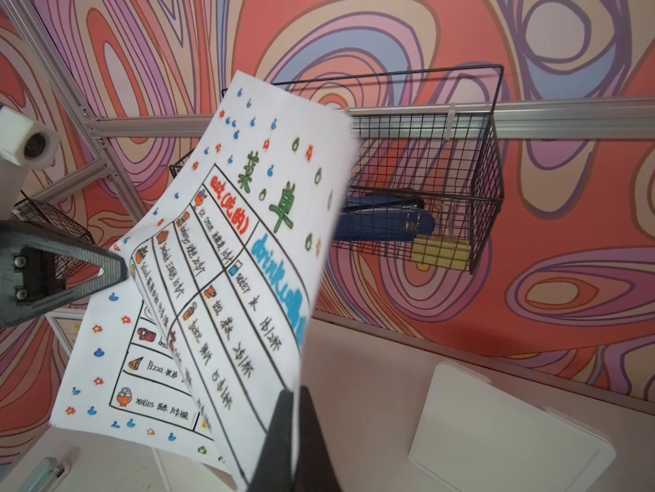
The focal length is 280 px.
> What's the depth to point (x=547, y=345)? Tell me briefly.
Point (x=547, y=345) appears at a camera distance of 22.2in.
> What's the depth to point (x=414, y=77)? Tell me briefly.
Point (x=414, y=77) appears at a camera distance of 15.1in.
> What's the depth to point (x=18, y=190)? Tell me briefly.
Point (x=18, y=190) appears at a camera distance of 7.4in.
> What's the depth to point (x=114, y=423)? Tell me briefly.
Point (x=114, y=423) appears at a camera distance of 8.2in.
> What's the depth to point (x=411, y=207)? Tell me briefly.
Point (x=411, y=207) appears at a camera distance of 12.9in.
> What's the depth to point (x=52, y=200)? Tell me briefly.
Point (x=52, y=200) appears at a camera distance of 21.3in.
